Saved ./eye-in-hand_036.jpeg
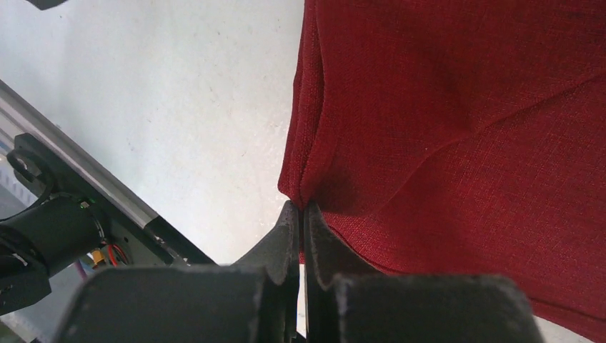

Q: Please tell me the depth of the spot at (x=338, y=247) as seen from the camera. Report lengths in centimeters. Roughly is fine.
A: Approximately 9 cm
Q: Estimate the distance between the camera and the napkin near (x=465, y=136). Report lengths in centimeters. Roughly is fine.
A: Approximately 15 cm
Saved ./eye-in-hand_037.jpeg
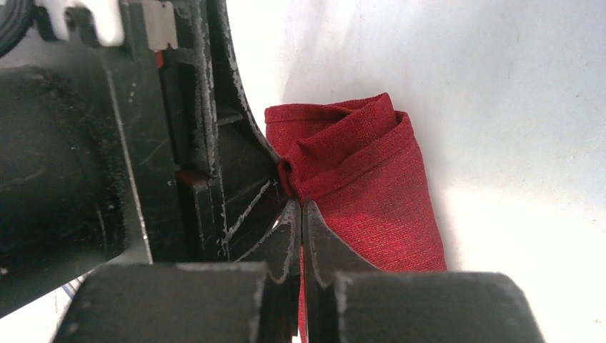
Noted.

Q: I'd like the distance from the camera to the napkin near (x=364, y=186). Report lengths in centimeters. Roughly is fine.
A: Approximately 15 cm
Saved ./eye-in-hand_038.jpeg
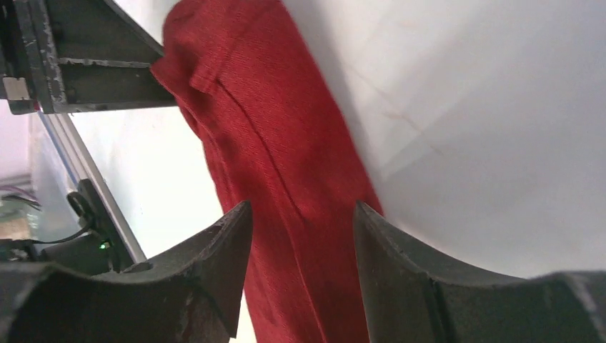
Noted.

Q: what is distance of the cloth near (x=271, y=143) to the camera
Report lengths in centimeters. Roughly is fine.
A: Approximately 16 cm
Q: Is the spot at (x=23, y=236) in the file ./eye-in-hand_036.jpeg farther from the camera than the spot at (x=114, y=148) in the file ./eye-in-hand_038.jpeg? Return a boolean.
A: False
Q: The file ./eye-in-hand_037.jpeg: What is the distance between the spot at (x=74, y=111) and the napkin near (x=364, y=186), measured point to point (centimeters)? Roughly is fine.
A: Approximately 11 cm
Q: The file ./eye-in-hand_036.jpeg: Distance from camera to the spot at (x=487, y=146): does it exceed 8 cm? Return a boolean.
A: True
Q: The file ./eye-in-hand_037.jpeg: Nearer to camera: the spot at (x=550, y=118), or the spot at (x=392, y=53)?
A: The spot at (x=550, y=118)
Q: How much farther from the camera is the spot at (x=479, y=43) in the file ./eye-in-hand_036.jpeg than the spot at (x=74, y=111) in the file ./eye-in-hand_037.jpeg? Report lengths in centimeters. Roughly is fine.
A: 6 cm
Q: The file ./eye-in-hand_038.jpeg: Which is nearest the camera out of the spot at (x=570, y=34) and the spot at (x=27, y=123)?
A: The spot at (x=570, y=34)
